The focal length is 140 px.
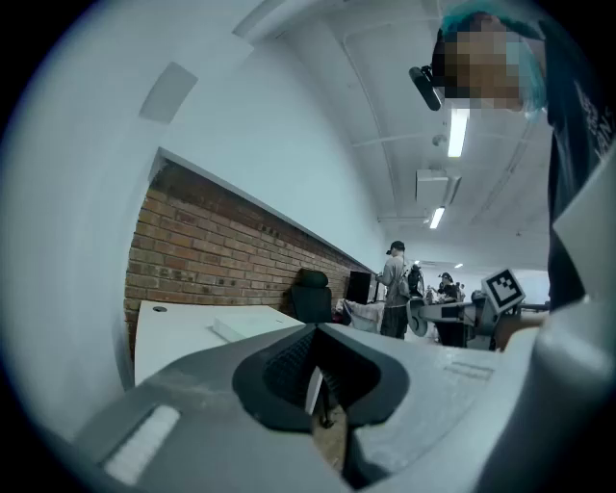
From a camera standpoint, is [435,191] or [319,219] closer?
[319,219]

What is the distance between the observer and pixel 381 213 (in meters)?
3.866

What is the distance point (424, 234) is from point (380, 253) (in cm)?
171.2

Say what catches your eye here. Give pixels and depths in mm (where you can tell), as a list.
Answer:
- worktop (168, 337)
- brick wall (208, 245): 703 mm

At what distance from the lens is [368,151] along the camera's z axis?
6.624 feet

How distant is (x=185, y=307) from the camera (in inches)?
22.06

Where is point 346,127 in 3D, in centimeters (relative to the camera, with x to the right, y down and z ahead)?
(49.4, -176.8, 168.8)

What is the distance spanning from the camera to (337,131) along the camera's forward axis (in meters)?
1.530

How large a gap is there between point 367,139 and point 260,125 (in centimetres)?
181.5

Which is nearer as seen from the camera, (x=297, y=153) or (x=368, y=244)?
(x=297, y=153)

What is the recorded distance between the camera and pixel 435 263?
12.586ft

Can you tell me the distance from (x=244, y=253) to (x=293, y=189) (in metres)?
0.573

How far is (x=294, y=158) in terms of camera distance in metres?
0.988

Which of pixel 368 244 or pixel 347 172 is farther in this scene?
pixel 368 244

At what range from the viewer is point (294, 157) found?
98.7 centimetres

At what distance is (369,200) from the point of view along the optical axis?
281.4cm

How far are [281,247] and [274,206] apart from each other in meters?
0.377

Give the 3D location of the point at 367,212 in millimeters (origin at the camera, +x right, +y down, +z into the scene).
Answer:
(1074, -748, 2703)
